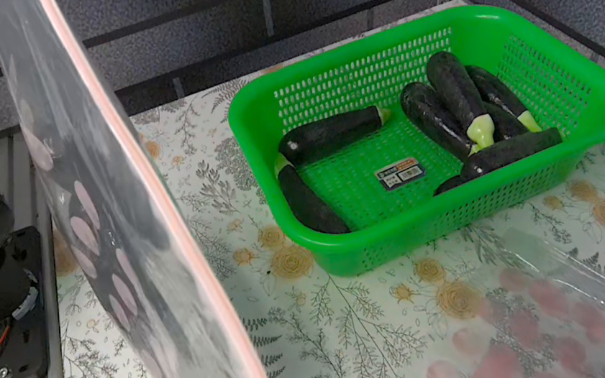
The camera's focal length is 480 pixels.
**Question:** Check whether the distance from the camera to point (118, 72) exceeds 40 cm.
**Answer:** Yes

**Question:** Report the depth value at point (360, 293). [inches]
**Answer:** 18.9 in

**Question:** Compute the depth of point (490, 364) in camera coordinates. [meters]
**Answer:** 0.421 m

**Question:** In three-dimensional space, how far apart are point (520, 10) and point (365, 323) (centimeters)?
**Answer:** 55.6 cm

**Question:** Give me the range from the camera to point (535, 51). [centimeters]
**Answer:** 57.4 cm

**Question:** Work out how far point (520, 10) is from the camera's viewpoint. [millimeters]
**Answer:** 768 mm

